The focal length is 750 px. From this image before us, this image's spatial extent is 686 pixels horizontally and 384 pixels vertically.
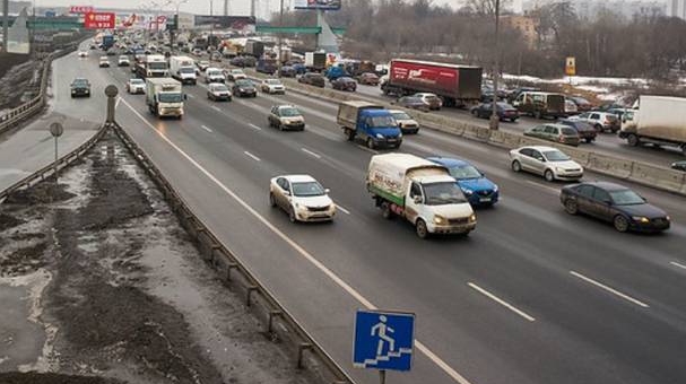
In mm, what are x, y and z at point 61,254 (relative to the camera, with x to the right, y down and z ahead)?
(-7143, 1590, 19177)

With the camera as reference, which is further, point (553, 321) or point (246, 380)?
point (553, 321)

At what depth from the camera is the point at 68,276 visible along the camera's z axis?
17.4m

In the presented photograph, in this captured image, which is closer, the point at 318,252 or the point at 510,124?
the point at 318,252

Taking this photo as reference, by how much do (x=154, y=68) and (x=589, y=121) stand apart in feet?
143

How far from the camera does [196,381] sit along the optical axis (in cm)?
1172

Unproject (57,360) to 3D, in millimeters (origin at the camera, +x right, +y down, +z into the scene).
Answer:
(-4731, 2794, 12529)

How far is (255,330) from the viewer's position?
1408 centimetres

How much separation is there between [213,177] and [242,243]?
9732mm

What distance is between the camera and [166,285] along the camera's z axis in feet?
55.1

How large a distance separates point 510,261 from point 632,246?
404cm

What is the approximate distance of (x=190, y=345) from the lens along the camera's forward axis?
524 inches

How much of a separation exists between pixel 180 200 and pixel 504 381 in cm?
1429

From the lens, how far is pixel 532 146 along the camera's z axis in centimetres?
3319

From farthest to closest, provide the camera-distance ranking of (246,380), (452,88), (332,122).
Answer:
(452,88) > (332,122) > (246,380)

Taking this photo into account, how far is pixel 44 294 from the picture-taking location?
53.0ft

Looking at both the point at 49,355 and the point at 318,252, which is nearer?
the point at 49,355

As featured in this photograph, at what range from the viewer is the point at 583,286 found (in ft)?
54.5

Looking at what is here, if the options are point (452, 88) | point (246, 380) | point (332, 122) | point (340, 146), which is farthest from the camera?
point (452, 88)

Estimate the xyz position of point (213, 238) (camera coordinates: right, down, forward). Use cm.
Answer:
(-324, 117, 1880)

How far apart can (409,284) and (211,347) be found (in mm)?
5147

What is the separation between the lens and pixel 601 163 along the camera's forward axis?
32.1 m

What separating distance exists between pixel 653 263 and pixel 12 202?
65.0ft
